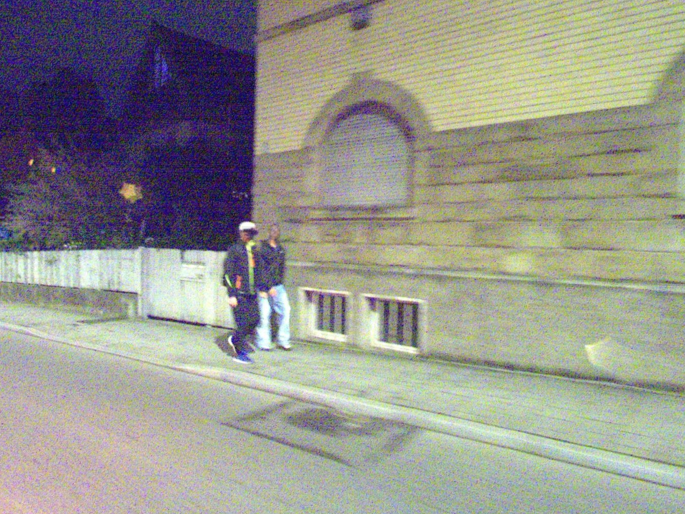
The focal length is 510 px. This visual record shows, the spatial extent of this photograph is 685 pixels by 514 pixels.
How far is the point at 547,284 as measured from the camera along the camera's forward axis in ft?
19.2

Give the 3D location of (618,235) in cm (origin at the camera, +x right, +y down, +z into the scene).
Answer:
(283, -22, 552)

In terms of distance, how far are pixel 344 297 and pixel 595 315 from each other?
3435 mm

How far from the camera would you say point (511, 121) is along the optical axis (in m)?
6.18

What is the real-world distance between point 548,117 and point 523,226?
1219 mm

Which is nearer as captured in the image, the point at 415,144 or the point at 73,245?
the point at 415,144

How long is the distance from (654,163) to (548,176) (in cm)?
100

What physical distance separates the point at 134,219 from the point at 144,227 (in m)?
0.56

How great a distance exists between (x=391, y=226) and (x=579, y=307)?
2.53 metres

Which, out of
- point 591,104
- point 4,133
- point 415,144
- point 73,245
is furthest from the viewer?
point 4,133

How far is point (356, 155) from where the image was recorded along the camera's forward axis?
305 inches

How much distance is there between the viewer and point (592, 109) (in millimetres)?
5679

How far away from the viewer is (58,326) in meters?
10.2

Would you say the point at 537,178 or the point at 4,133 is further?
the point at 4,133

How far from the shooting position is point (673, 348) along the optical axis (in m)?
5.19

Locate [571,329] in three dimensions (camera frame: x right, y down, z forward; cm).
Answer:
(246, 75, 576)

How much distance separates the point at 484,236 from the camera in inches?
250

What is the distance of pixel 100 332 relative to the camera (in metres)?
9.65

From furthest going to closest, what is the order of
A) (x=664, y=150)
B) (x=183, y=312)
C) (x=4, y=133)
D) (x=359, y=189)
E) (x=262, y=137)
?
(x=4, y=133) > (x=183, y=312) > (x=262, y=137) > (x=359, y=189) > (x=664, y=150)

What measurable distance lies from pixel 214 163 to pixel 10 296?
9.67 meters

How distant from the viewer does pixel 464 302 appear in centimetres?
647

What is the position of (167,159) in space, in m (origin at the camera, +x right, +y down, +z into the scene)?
(-7.89, -4.28, 22.45)

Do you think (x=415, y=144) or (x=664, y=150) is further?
(x=415, y=144)
